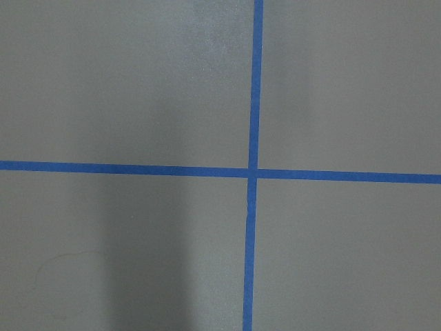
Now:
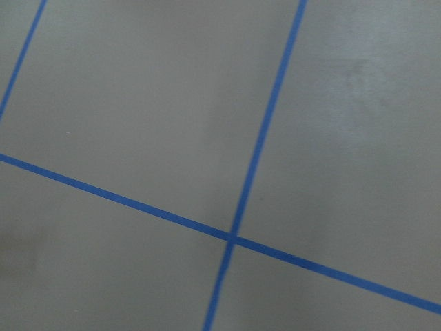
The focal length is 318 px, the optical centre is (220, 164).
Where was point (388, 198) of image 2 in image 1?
[59, 69]
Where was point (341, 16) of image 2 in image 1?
out of view
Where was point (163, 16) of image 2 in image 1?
out of view
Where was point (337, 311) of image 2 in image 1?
[34, 197]
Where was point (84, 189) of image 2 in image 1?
out of view
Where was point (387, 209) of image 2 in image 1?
[60, 81]
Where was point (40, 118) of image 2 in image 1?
out of view
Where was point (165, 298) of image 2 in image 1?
out of view
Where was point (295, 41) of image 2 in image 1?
out of view
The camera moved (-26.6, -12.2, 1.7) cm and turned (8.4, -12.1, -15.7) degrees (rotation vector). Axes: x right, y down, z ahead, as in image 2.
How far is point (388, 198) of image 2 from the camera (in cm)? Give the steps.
Same point in image 1: (59, 69)
Lens distortion: small
Corrected for the turn = (59, 69) rotated by (-8.4, 12.1, 15.7) degrees = (161, 95)
Shift in x = 161 - 388 = -227 px
Pixels from centre = 161 - 220 = -59 px
Depth = (focal length * move right - pixels from centre * move ahead) / shift = (318 * (-26.6) - (-59) * 1.7) / (-227) = (-8458.8 - (-100.3)) / (-227) = -8358.5 / (-227) = 36.8 cm
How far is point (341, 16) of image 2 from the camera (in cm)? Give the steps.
Same point in image 1: out of view, so can't triangulate
Estimated depth ≈ 41.7 cm
